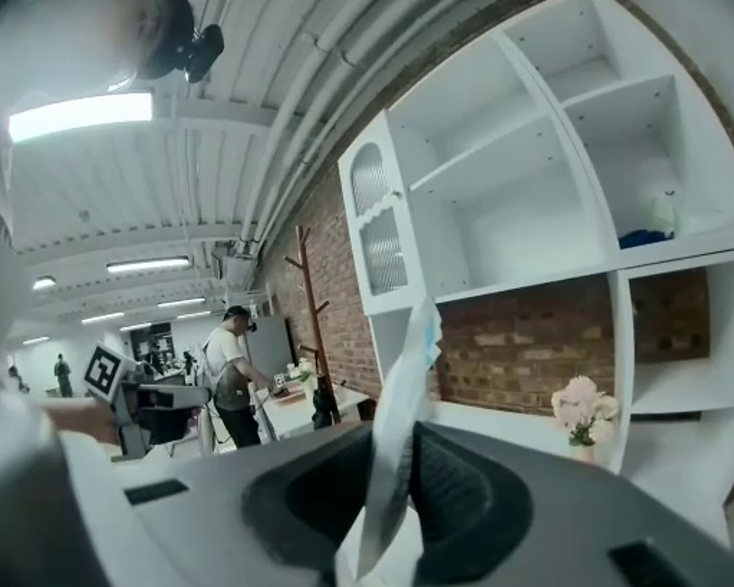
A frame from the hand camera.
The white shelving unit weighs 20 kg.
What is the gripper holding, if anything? A thin, whitish, flexible item
Which is farther out, the spot at (401, 424) or the point at (456, 349)? The point at (456, 349).
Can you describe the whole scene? This is an indoor workspace with a white ribbed ceiling, long lights and a brick wall. A white shelving unit stands on the right with pale flowers in it, and a wooden coat stand is further back. A person in an apron and a cap is working at a white table, and more people are visible in the distance.
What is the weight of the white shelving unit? The white shelving unit weighs 20 kg.
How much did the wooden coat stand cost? I can't tell the coat stand's price from a photo.
